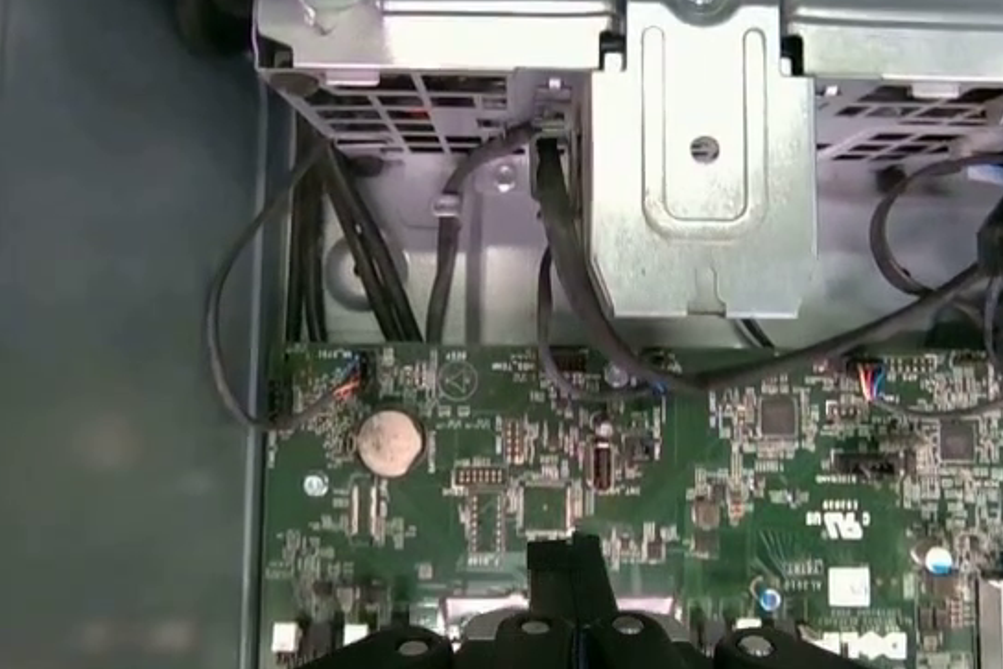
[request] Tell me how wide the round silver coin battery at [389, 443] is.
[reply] Approximately 2.0 centimeters
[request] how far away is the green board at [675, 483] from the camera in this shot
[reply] Approximately 23.1 centimeters
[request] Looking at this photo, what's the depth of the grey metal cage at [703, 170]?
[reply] Approximately 15.5 centimeters
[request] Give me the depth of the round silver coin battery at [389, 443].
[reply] Approximately 22.5 centimeters
